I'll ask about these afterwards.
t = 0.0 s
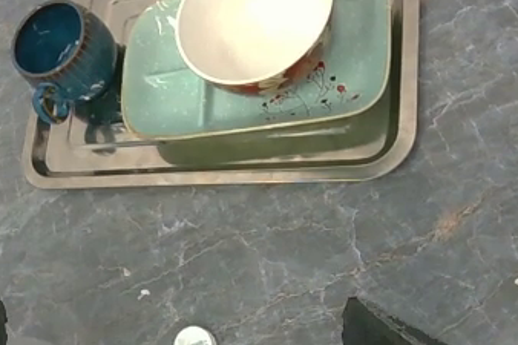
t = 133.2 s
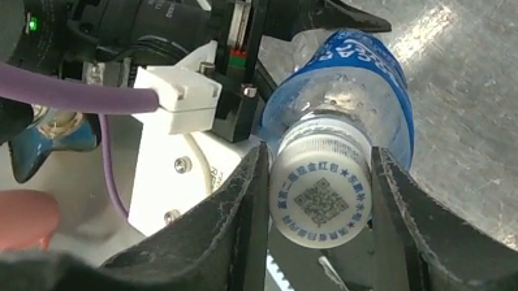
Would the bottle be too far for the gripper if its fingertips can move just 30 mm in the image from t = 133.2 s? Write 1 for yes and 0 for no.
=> 0
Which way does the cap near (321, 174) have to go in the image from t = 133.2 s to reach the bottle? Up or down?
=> up
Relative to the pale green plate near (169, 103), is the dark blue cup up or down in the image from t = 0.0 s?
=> up
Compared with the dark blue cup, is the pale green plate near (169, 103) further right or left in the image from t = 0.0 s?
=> right
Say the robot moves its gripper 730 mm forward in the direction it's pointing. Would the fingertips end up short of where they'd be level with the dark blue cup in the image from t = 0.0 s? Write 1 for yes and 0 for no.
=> 0
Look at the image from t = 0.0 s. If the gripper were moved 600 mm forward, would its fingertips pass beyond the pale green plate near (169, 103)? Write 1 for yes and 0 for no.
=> 1
